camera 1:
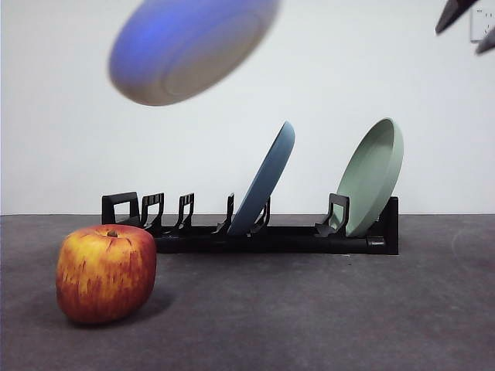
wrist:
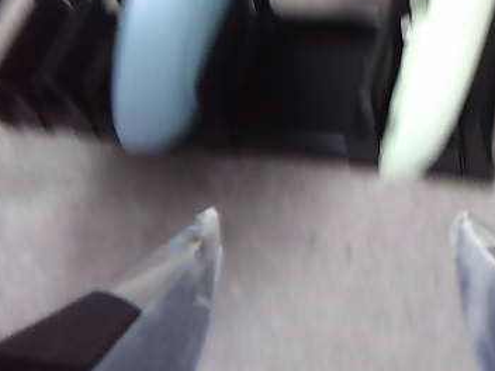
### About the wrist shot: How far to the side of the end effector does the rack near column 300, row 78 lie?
Left 3 cm

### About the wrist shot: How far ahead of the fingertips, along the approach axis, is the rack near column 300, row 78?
Roughly 33 cm

